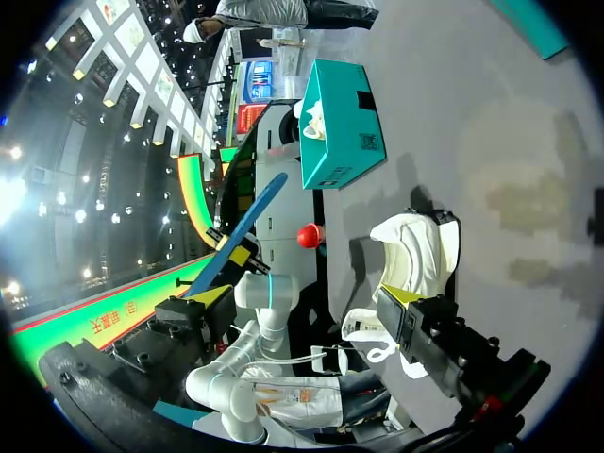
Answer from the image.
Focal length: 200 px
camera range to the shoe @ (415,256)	22 centimetres
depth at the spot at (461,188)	22 centimetres
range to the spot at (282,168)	270 centimetres
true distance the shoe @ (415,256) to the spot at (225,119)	837 centimetres
